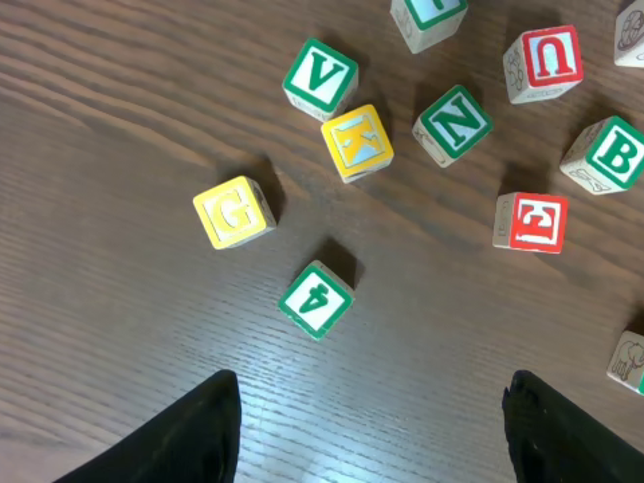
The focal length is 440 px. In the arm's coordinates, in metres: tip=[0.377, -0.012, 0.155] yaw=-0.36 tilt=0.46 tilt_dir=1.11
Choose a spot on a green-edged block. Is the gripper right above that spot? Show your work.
Green-edged block: at (317, 301)
Going straight down, the gripper lands at: (354, 307)
Gap right in the picture ≈ -0.019 m
Gap up in the picture ≈ 0.003 m
Picture right, in the arm's axes = (cos(yaw), sin(yaw)) = (cos(-0.36), sin(-0.36)) = (0.936, -0.352)
Picture up, in the arm's axes = (-sin(yaw), cos(yaw)) = (0.352, 0.936)
Move = gap right × picture right + gap up × picture up = -0.019 × (0.936, -0.352) + 0.003 × (0.352, 0.936) = (-0.017, 0.009) m
New position = tip + move = (0.377, -0.012) + (-0.017, 0.009) = (0.360, -0.003) m
Distance to move = √((-0.017)² + 0.009²) = 0.019 m
Lined up (within 0.02 m)? 0.019 < 0.02, so yes
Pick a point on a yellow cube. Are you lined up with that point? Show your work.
Yellow cube: at (356, 136)
Going straight down, the gripper lands at: (354, 307)
Gap right in the picture ≈ -0.001 m
Gap up in the picture ≈ 0.090 m
Picture right, in the arm's axes = (cos(yaw), sin(yaw)) = (cos(-0.36), sin(-0.36)) = (0.936, -0.352)
Picture up, in the arm's axes = (-sin(yaw), cos(yaw)) = (0.352, 0.936)
Move = gap right × picture right + gap up × picture up = -0.001 × (0.936, -0.352) + 0.090 × (0.352, 0.936) = (0.031, 0.085) m
New position = tip + move = (0.377, -0.012) + (0.031, 0.085) = (0.408, 0.073) m
Distance to move = √(0.031² + 0.085²) = 0.090 m
Lined up (within 0.02 m)? 0.090 ≥ 0.02, so no
